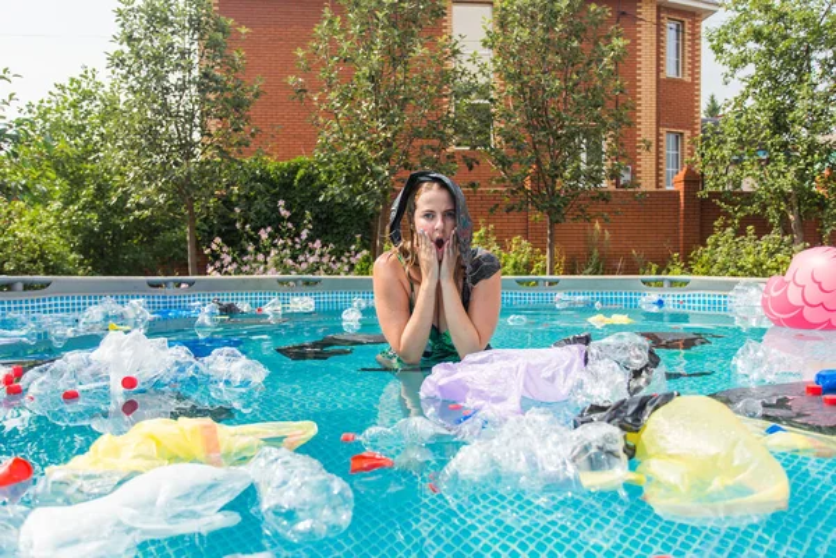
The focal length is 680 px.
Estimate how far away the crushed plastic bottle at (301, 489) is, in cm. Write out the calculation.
Endpoints: (257, 494), (353, 494)
Physical size ≈ 27.3 cm
Apparent size = 353 − 257 = 96 px
Distance from the camera = focal length × physical size / apparent size = 680 × 27.3 / 96 = 193.4 cm
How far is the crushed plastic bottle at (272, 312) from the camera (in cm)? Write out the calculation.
Endpoints: (273, 297), (272, 323)
Physical size ≈ 29.9 cm
Apparent size = √((273 − 272)² + (323 − 297)²) = 26 px
Distance from the camera = focal length × physical size / apparent size = 680 × 29.9 / 26 = 782.0 cm
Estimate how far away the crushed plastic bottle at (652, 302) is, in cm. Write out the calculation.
Endpoints: (639, 303), (665, 303)
Physical size ≈ 32.0 cm
Apparent size = 665 − 639 = 26 px
Distance from the camera = focal length × physical size / apparent size = 680 × 32.0 / 26 = 836.9 cm
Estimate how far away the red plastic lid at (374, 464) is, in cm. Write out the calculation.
Endpoints: (350, 466), (393, 461)
Physical size ≈ 15.3 cm
Apparent size = √((393 − 350)² + (466 − 461)²) = 43 px
Distance from the camera = focal length × physical size / apparent size = 680 × 15.3 / 43 = 242.0 cm
